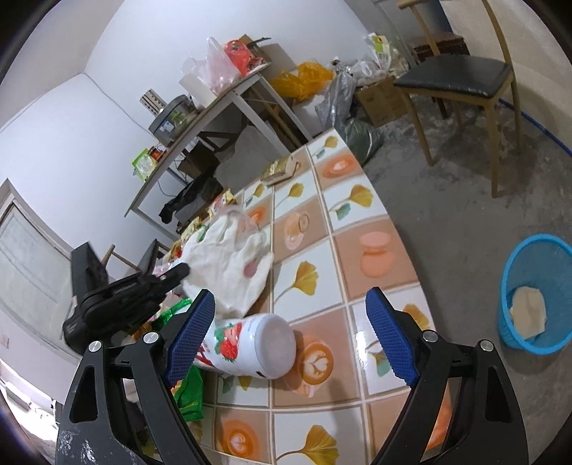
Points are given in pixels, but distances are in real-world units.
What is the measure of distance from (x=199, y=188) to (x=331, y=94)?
3.447ft

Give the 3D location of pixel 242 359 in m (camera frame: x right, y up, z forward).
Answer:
(-0.044, -0.108, 0.165)

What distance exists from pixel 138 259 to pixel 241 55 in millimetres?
1811

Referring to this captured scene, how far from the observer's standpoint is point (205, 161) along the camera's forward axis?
6.187 ft

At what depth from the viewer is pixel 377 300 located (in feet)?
0.324

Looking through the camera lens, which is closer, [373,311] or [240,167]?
[373,311]

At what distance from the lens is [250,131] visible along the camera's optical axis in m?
1.376

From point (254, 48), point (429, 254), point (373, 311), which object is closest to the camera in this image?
point (373, 311)

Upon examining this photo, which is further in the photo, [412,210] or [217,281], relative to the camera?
[412,210]

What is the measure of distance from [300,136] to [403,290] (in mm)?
1581

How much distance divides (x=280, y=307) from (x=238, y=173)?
1337 millimetres

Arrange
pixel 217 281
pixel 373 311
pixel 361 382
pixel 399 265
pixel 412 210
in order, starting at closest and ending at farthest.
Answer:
1. pixel 373 311
2. pixel 361 382
3. pixel 399 265
4. pixel 217 281
5. pixel 412 210

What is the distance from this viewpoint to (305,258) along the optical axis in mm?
281

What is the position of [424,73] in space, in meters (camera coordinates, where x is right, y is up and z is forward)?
(0.449, 0.551, 0.494)

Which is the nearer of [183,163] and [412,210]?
[412,210]

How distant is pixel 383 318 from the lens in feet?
0.290

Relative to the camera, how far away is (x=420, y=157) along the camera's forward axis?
861 millimetres

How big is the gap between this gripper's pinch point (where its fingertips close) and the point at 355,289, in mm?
104

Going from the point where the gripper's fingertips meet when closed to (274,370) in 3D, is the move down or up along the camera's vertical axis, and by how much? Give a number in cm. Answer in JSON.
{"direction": "down", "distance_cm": 8.3}

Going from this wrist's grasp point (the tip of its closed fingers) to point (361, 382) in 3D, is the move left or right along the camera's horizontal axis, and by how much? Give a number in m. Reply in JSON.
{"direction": "right", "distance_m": 0.057}

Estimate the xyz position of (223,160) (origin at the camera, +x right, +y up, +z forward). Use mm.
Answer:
(-486, 523, 1433)

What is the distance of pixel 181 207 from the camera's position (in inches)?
54.55

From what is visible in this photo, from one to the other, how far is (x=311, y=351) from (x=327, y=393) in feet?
0.160

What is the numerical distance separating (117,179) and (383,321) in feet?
8.068

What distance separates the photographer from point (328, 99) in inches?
46.70

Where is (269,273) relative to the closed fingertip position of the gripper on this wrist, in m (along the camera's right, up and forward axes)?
(-0.034, -0.018, 0.178)

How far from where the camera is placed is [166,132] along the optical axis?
3.040 feet
